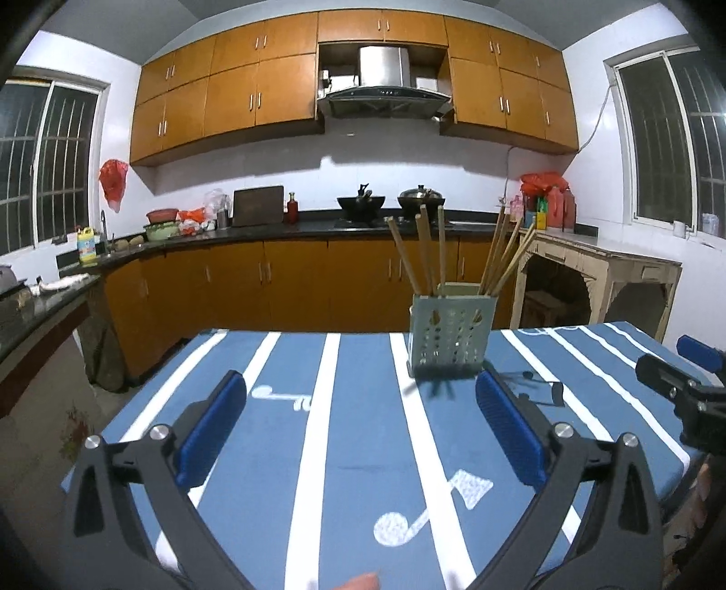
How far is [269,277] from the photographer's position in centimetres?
159.1

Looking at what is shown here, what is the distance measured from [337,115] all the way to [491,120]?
1092 mm

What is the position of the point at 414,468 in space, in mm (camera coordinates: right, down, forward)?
(58, 193, 265)

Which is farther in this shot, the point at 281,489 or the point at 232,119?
the point at 232,119

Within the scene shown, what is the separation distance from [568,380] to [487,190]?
6.452 feet

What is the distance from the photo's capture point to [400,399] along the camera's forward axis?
38.9 centimetres

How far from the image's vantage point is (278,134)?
172.2 cm

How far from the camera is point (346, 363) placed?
1.596 feet

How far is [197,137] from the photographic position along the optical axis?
58.30 inches

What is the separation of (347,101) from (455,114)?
706 millimetres

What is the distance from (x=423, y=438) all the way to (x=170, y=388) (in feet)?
1.329

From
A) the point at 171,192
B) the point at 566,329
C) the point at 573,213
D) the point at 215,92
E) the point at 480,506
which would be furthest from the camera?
the point at 171,192

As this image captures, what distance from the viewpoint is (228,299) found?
163.8 centimetres

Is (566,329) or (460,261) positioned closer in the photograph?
(566,329)

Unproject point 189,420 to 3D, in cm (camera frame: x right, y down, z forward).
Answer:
(-5.8, 4.2, 7.4)

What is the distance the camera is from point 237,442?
292mm

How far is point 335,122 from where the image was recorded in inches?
71.39

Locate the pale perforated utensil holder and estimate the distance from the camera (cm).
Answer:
(449, 334), 41.1 cm
